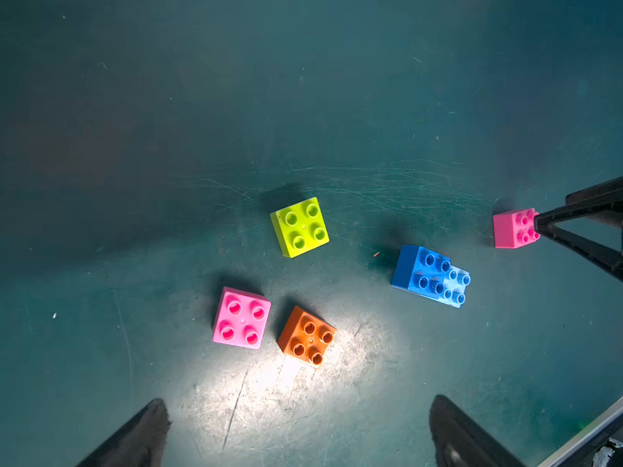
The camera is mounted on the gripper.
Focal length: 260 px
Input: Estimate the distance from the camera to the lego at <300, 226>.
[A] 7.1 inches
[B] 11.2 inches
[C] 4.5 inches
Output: A
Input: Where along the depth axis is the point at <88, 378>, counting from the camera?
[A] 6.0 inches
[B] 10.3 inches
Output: A
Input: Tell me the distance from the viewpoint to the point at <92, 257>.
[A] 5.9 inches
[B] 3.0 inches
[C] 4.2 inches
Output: A
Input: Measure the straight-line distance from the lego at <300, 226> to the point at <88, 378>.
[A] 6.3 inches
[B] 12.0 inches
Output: A
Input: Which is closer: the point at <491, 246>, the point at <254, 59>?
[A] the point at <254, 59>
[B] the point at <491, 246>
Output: A
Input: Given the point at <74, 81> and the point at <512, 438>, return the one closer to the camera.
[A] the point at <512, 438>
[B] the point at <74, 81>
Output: B
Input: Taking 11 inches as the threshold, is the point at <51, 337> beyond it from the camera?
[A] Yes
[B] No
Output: B
